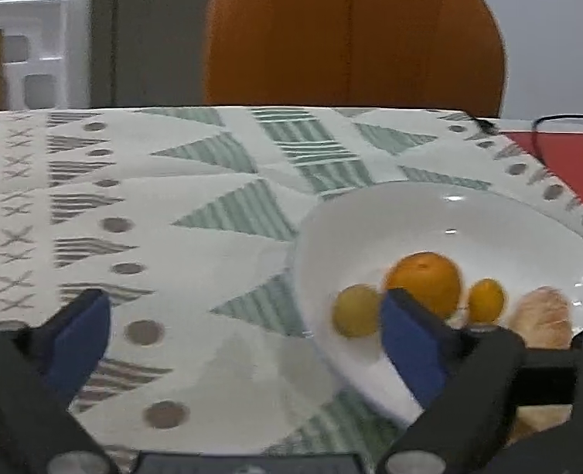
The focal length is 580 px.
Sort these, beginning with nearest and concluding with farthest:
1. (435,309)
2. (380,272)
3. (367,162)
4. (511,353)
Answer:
(511,353)
(435,309)
(380,272)
(367,162)

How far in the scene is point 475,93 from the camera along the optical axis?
31.97 inches

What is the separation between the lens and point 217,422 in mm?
243

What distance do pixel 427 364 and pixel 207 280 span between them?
206 millimetres

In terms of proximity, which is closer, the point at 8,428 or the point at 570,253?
the point at 8,428

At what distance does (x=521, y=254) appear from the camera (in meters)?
0.346

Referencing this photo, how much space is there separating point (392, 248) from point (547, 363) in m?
0.247

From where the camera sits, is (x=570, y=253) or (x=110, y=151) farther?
(x=110, y=151)

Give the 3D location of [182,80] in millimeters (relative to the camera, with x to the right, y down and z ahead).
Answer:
(-331, -474, 1688)

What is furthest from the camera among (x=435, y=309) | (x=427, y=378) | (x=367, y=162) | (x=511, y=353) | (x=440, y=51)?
(x=440, y=51)

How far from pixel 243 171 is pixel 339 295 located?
15.7 centimetres

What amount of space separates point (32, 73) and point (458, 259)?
1504 millimetres

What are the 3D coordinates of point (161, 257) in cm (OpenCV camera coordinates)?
(-7.3, 1.2, 32.1)

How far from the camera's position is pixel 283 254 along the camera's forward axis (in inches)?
13.47

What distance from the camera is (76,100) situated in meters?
1.608

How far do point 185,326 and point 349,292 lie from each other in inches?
3.26

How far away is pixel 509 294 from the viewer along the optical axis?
33.2 cm

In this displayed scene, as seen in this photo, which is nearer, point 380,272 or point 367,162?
point 380,272

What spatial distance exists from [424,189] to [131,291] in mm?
189

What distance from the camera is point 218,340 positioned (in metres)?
0.278

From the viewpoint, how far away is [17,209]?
33.7 centimetres

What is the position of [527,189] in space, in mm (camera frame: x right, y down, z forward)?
(193, -34, 441)

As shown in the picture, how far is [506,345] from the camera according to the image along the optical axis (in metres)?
0.099
